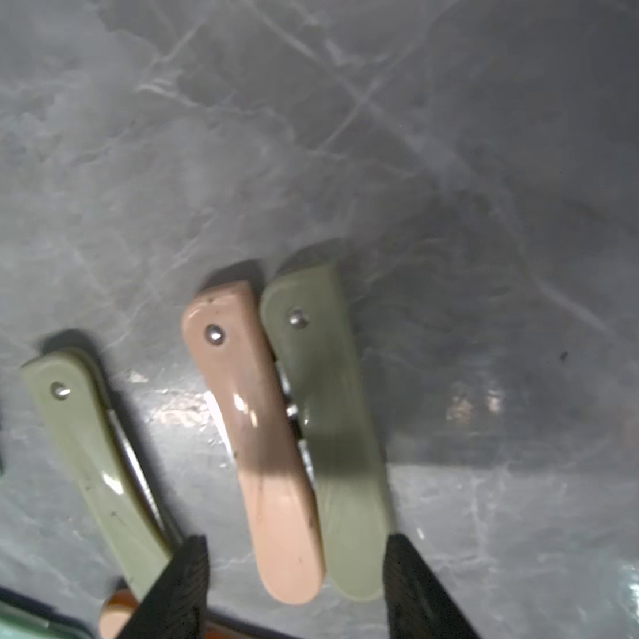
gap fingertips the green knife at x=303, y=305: 5.9 cm
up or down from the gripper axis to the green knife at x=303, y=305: up
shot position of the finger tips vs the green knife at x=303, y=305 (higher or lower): lower
